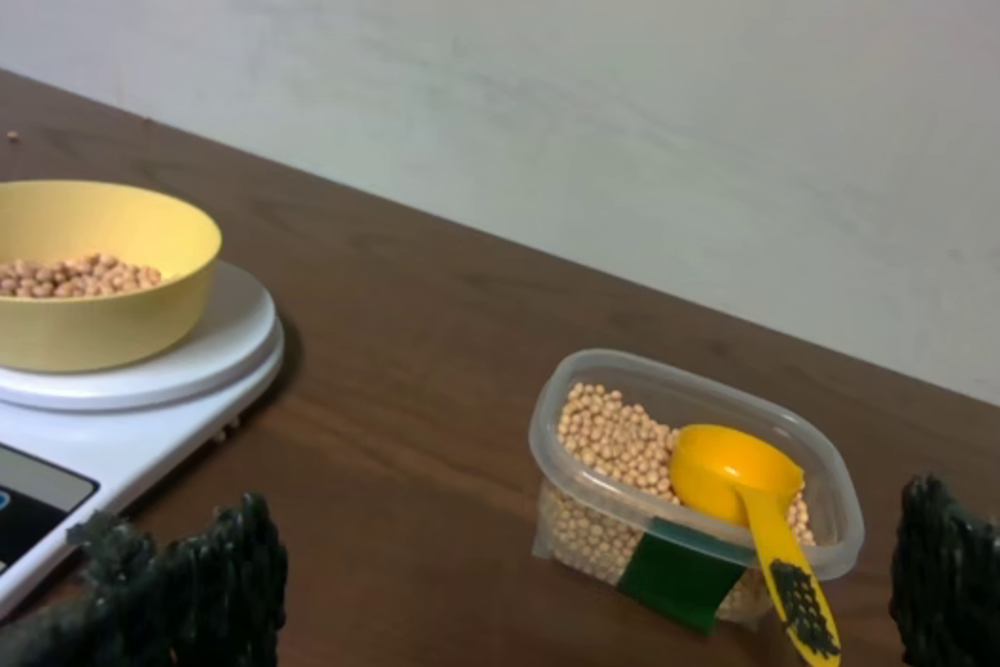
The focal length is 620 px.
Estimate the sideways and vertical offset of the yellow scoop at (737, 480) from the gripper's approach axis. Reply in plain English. The in-plane displacement from the gripper axis to the yellow scoop at (737, 480) amounts to 7.5 centimeters to the right and 11.1 centimeters down.
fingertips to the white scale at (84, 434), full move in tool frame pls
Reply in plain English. The hand-frame displacement from the fingertips to the white scale at (84, 434) is 21.4 centimeters to the left, 7.6 centimeters down and 14.9 centimeters forward.
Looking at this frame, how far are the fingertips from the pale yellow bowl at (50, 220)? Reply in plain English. The distance from the fingertips to the pale yellow bowl at (50, 220) is 35.9 centimeters.
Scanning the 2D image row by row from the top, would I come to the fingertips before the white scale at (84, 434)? No.
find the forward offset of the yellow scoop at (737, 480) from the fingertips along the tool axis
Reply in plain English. The gripper's remaining advance to be level with the yellow scoop at (737, 480) is 16.5 centimeters.
